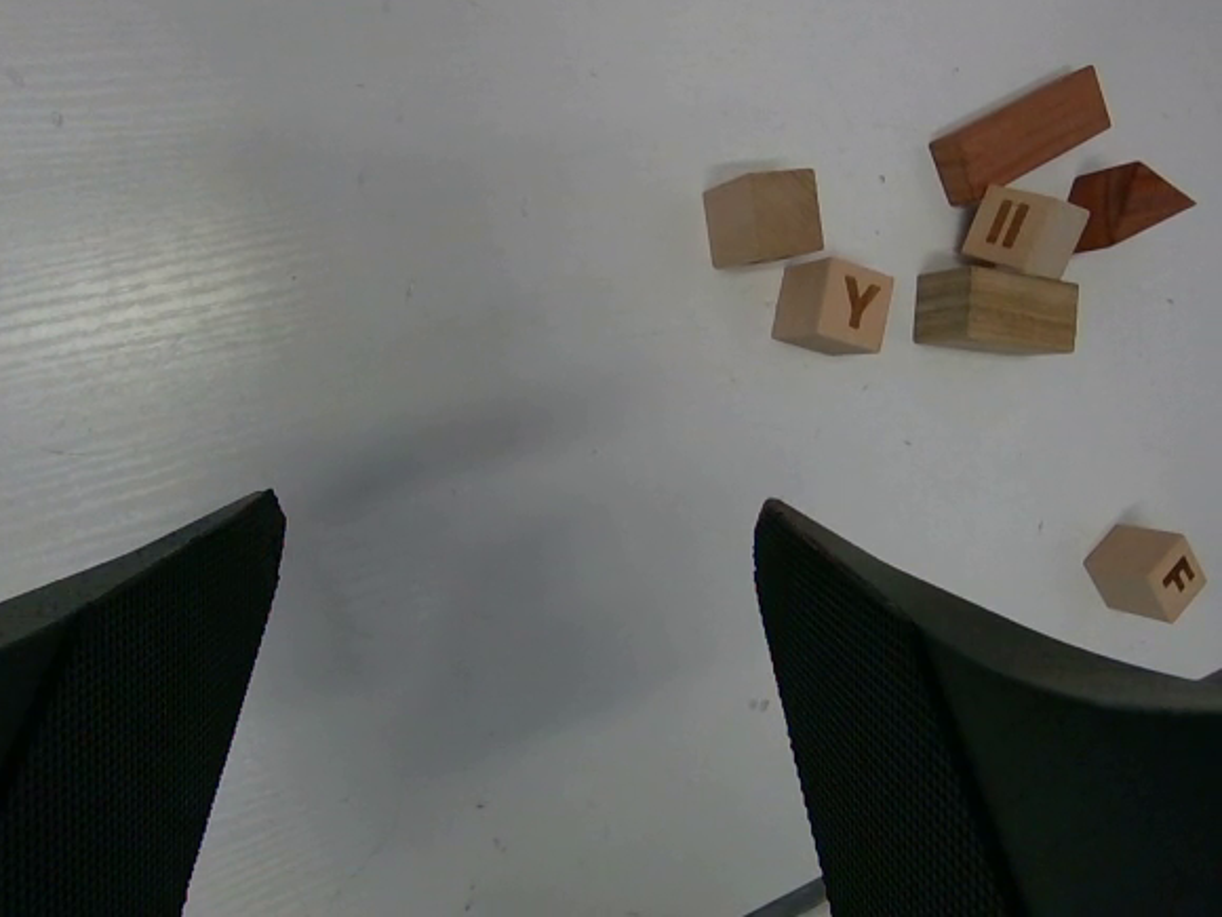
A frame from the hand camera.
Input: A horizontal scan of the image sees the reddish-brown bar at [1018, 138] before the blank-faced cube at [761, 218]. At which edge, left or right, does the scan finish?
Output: Left.
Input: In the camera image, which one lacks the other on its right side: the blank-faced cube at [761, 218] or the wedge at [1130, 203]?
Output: The wedge.
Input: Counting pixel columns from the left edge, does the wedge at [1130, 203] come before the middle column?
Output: No.
